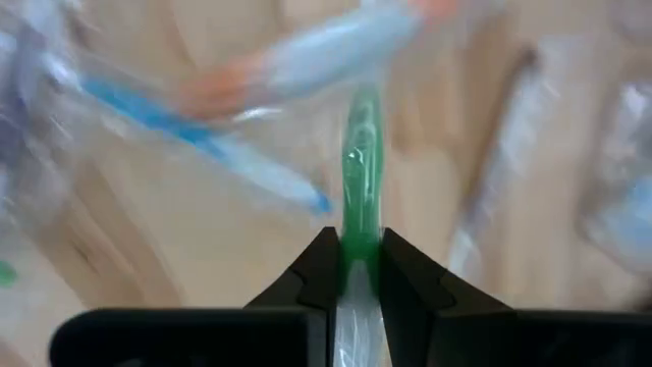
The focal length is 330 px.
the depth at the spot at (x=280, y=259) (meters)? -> 0.190 meters.
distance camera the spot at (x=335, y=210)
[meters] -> 0.190 meters.
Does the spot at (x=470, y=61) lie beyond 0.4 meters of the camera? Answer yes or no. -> No.
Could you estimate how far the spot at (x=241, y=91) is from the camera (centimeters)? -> 14.8 centimeters.
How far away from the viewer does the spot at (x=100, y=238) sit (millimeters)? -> 152 millimeters.
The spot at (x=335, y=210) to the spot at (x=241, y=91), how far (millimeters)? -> 82 millimeters.
